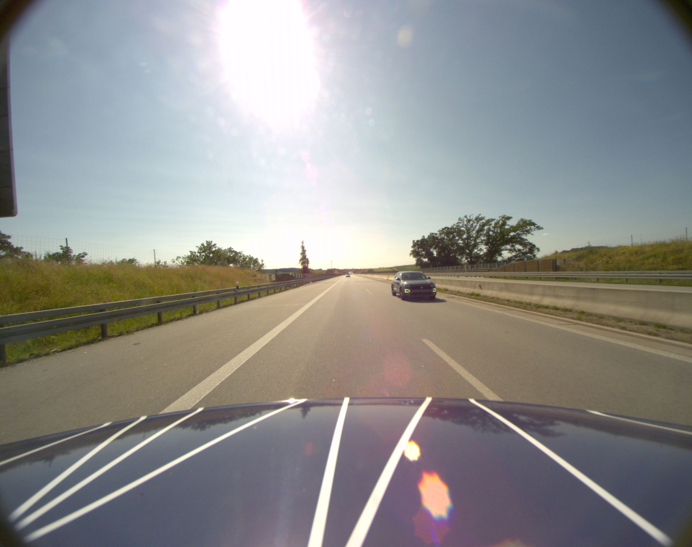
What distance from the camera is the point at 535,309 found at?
887 centimetres

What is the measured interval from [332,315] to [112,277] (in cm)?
1168

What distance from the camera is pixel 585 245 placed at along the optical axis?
2829cm

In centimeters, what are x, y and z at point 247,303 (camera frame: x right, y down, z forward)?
(-617, 168, 1498)

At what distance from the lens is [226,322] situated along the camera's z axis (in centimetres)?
895

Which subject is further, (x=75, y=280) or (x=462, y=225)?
(x=462, y=225)

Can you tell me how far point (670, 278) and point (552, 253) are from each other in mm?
19134

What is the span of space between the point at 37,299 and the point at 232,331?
7746 millimetres

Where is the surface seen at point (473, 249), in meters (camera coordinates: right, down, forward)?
(36.26, -7.67, 69.81)

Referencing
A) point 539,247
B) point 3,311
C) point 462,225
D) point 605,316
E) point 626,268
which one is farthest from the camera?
point 462,225

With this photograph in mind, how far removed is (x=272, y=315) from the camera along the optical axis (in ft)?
33.0

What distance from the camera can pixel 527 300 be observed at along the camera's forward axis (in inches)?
376

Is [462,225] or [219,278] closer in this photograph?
[219,278]

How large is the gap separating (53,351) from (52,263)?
321 inches

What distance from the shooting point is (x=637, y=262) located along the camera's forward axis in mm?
20980

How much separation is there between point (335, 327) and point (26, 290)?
11090 millimetres

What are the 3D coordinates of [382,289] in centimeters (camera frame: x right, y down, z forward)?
(321, 118, 2233)

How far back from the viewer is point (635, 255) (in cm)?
2207

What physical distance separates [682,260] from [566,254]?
11499mm

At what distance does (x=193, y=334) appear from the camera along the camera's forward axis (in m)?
7.18

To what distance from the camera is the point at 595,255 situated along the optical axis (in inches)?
1014

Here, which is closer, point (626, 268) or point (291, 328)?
point (291, 328)

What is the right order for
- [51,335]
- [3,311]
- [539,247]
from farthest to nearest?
1. [539,247]
2. [3,311]
3. [51,335]
